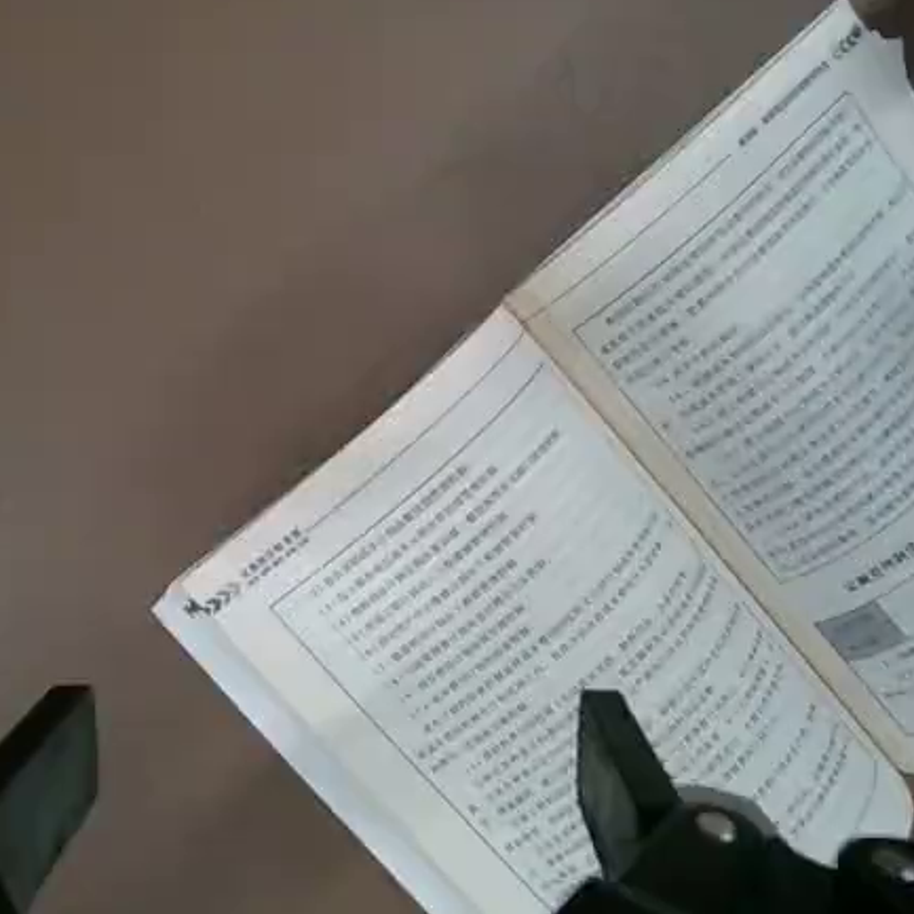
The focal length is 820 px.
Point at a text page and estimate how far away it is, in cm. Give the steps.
Location: (482, 562)
Edges: (399, 826), (715, 559)
Size in pixels = √((715 − 399)² + (826 − 559)²) = 414 px
Physical size ≈ 14.1 cm
Distance = focal length × physical size / size in pixels = 820 × 14.1 / 414 = 27.9 cm
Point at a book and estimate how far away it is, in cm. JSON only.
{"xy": [727, 478], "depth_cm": 27.7}
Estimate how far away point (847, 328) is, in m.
0.270
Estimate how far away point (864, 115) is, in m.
0.286
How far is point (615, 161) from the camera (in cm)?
29.1
